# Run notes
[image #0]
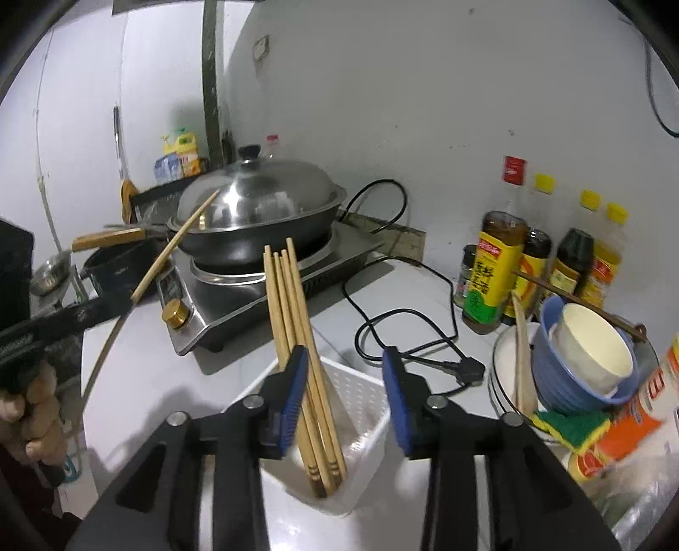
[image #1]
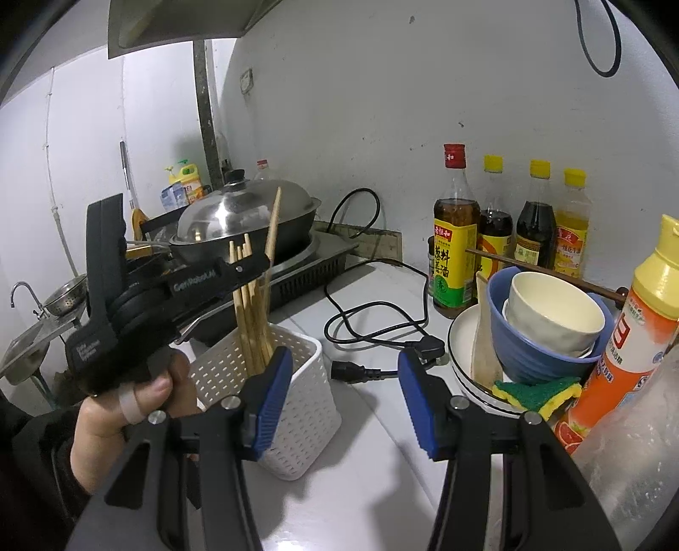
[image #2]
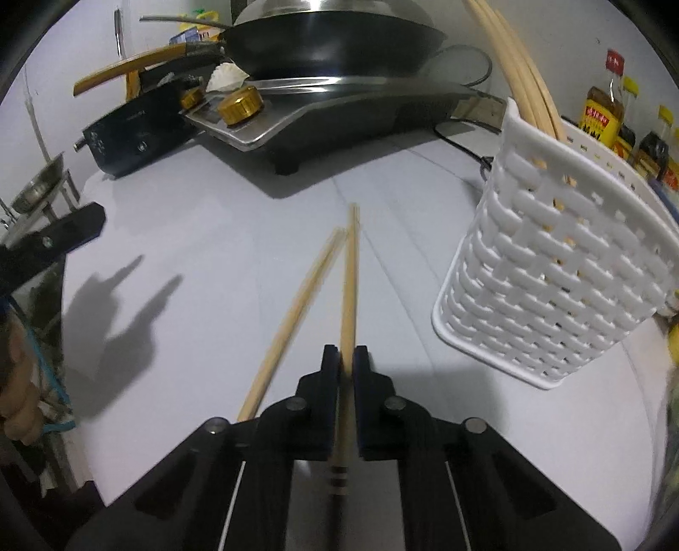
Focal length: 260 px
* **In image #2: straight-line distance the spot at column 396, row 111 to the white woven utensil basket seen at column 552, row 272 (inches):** 10.7
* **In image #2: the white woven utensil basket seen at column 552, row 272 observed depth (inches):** 2.7
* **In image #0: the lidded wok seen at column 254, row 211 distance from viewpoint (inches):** 12.9
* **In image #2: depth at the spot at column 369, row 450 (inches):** 2.6
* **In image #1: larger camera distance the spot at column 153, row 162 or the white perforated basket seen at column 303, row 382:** spot at column 153, row 162
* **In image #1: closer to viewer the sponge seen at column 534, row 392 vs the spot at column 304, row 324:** sponge seen at column 534, row 392
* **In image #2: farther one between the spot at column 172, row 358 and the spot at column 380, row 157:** spot at column 380, row 157
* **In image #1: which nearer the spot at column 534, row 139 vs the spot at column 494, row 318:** spot at column 494, row 318
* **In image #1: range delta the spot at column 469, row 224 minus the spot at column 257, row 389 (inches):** 9.1
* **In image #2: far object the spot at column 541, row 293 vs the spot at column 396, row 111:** spot at column 396, row 111
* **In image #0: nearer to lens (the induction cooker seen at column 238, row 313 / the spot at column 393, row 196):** induction cooker seen at column 238, row 313
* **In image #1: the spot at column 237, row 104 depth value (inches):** 32.0
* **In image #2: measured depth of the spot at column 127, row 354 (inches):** 5.0
